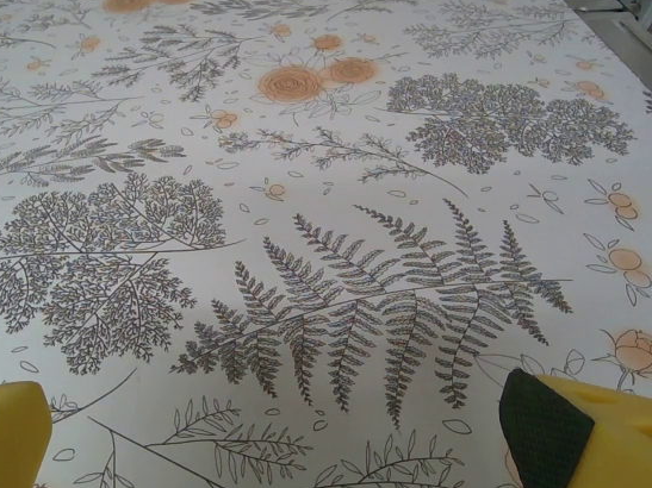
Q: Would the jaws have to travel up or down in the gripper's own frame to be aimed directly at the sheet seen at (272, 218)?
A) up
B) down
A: B
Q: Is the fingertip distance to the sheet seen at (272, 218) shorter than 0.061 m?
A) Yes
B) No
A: B
